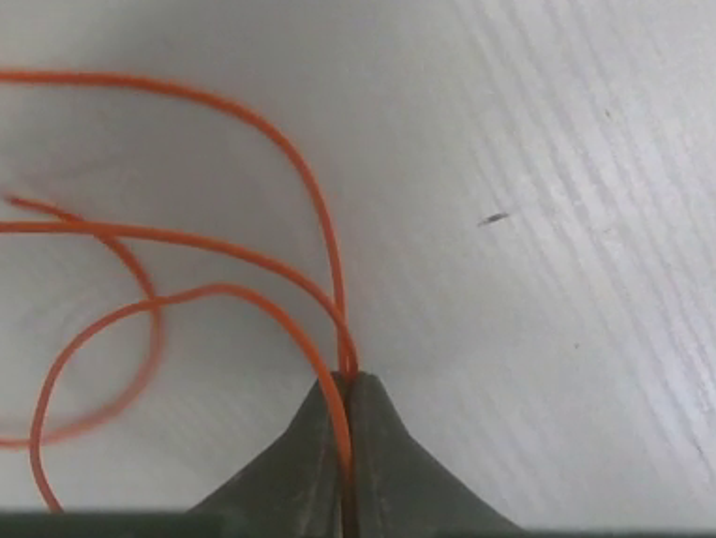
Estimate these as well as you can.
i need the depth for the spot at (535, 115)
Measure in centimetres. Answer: 14
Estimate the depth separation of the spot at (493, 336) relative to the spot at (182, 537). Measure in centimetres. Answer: 12
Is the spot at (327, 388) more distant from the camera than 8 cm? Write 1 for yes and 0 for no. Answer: 1
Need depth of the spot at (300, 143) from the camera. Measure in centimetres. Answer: 14
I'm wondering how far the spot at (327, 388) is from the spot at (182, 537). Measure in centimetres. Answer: 10
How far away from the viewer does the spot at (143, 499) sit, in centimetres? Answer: 17
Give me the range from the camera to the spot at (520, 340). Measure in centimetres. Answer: 15
